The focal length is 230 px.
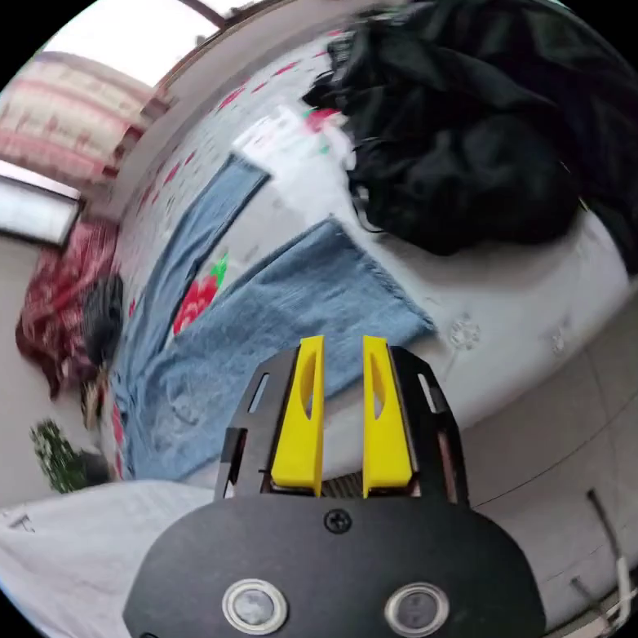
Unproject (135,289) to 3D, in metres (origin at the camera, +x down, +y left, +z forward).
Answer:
(-0.146, 0.775, 0.800)

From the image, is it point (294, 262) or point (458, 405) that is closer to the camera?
point (458, 405)

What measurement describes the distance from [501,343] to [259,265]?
38.4 centimetres

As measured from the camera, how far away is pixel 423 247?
0.836 feet

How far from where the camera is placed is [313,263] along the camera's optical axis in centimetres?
33.9

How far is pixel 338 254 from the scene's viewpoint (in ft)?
1.068

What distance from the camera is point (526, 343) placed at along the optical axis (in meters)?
0.187

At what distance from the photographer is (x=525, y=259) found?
0.203 m

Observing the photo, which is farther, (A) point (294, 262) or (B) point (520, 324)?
(A) point (294, 262)

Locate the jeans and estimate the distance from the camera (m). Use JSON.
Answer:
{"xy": [321, 287], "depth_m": 0.328}

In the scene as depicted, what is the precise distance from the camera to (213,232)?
52.4cm

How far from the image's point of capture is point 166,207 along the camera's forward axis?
2.708 ft

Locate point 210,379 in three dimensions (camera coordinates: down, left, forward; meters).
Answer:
(0.111, 0.207, 0.400)

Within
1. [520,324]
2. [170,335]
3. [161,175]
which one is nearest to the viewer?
[520,324]

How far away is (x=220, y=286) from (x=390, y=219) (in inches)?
13.99

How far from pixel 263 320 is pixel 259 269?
10.0 centimetres

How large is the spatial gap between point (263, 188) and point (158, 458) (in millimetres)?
718

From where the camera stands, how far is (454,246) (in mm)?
239
